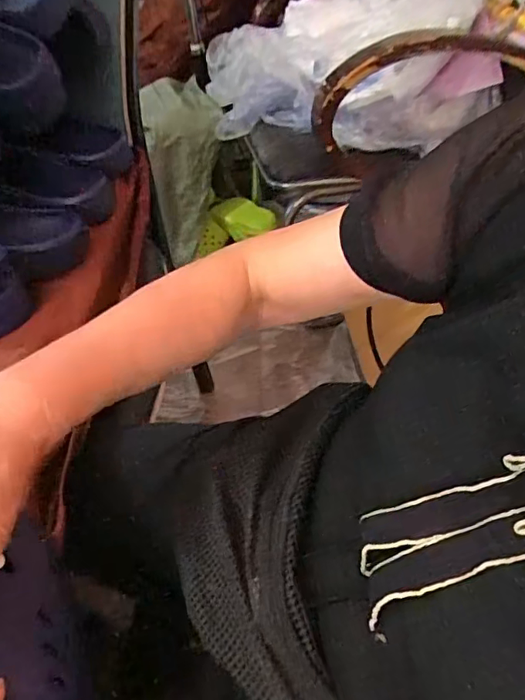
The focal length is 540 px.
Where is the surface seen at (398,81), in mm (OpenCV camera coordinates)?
(256, -503, 1015)

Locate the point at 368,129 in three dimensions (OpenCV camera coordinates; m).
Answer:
(0.213, -0.441, 1.085)

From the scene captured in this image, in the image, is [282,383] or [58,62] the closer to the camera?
[58,62]

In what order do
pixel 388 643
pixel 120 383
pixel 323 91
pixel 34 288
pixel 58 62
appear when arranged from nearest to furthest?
pixel 388 643, pixel 120 383, pixel 34 288, pixel 58 62, pixel 323 91

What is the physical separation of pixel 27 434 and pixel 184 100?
1355 millimetres

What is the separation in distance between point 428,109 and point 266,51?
1.147 ft

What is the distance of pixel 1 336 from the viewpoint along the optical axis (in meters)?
0.546

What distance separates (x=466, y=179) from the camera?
0.898ft

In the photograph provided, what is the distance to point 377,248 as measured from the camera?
12.98 inches

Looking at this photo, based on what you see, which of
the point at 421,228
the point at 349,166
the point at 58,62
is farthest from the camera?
the point at 349,166

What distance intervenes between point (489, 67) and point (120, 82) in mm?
700

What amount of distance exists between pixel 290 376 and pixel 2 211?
790mm

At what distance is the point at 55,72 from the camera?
665mm

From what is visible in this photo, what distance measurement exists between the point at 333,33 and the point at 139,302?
910 mm

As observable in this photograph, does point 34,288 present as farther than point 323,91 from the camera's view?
No

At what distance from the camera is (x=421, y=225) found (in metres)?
0.313

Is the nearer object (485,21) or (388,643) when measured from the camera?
(388,643)

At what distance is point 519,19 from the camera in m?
1.011

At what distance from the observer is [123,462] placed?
0.487 meters

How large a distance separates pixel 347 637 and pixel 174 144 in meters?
1.378

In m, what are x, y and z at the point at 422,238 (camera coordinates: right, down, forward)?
(0.094, -0.065, 0.316)

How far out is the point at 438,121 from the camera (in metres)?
1.041

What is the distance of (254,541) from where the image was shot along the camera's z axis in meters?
0.323
